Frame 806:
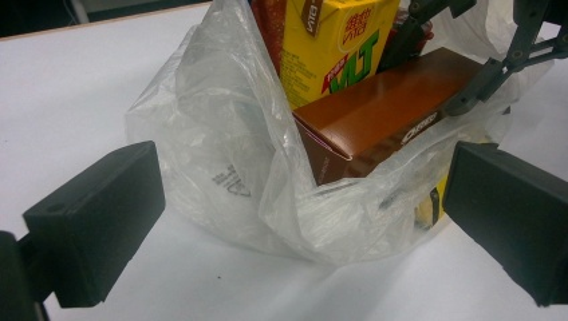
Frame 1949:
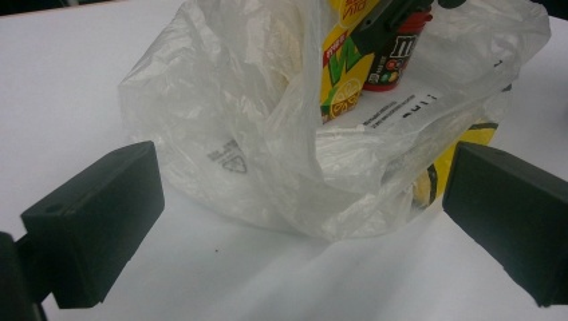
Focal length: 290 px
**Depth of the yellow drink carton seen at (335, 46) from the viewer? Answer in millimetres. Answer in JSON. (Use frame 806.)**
{"answer_mm": 175}

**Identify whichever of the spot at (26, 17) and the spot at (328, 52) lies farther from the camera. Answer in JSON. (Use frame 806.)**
{"answer": "spot at (26, 17)"}

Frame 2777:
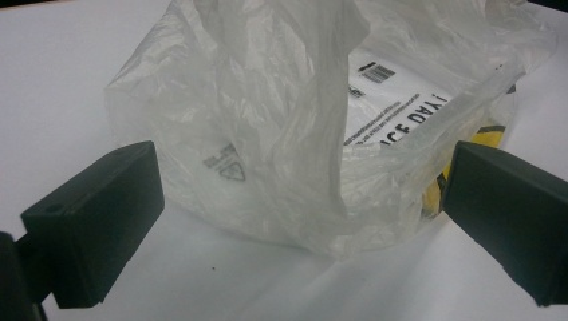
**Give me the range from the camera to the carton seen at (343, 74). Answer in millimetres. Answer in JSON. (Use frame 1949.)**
{"answer_mm": 213}

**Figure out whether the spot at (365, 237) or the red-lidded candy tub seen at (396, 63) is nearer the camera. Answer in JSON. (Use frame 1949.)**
{"answer": "spot at (365, 237)"}

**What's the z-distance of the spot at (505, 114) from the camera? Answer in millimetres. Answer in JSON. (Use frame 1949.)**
{"answer_mm": 286}

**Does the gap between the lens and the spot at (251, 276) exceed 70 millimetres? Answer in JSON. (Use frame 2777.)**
{"answer": true}

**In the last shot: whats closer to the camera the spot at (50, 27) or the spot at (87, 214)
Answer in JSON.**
{"answer": "spot at (87, 214)"}

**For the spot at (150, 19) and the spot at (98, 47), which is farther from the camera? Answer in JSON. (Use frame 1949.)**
{"answer": "spot at (150, 19)"}

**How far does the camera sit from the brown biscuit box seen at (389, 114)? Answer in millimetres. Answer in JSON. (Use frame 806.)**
{"answer_mm": 185}

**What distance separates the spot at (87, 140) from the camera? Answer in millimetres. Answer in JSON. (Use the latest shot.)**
{"answer_mm": 189}

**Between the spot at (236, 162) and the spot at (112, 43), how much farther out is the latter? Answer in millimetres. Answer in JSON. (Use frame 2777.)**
{"answer_mm": 89}

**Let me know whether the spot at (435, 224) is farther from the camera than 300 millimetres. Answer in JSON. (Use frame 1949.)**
{"answer": false}

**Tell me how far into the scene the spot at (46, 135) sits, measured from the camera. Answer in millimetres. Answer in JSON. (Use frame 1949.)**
{"answer_mm": 197}

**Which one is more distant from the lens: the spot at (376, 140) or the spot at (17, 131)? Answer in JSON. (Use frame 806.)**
{"answer": "spot at (17, 131)"}

